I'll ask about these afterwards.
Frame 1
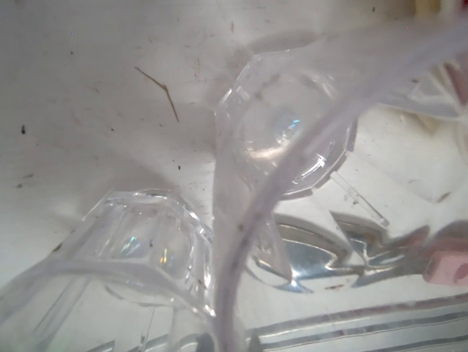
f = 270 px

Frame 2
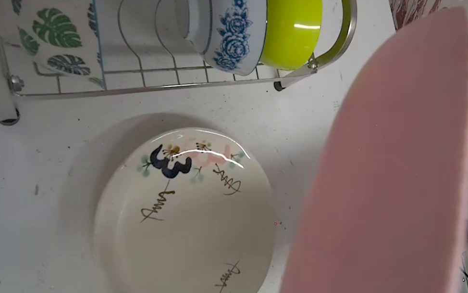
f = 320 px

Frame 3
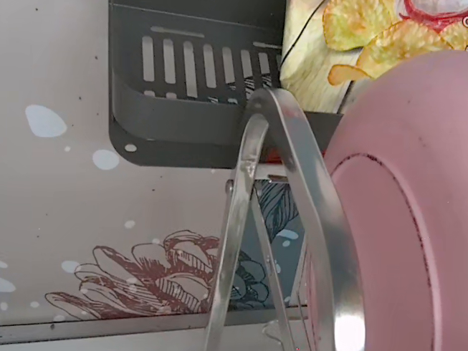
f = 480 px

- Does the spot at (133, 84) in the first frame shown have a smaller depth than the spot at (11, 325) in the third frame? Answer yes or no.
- Yes.
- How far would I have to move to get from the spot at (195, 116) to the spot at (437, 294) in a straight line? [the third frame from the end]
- 8.1 inches.
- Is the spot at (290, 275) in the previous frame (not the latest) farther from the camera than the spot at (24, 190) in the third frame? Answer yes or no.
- No.
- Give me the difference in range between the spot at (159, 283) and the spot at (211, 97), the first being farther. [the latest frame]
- 10.2 inches.
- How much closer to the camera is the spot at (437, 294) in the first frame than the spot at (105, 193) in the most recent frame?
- 12.9 inches.
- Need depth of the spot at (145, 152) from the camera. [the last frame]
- 12.0 inches.
